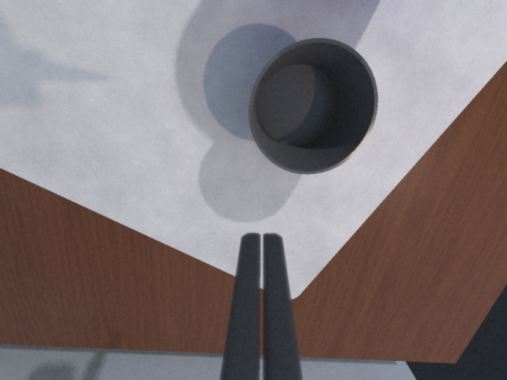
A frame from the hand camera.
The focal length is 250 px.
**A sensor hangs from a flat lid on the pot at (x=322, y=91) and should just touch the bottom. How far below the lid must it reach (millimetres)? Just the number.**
60

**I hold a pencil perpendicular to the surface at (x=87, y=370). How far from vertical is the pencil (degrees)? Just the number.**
90

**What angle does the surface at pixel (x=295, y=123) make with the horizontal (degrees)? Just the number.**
0

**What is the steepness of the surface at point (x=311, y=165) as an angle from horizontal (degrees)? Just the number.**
83

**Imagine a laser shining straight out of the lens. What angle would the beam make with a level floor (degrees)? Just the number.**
68

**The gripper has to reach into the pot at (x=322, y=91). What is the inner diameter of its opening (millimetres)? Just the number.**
96

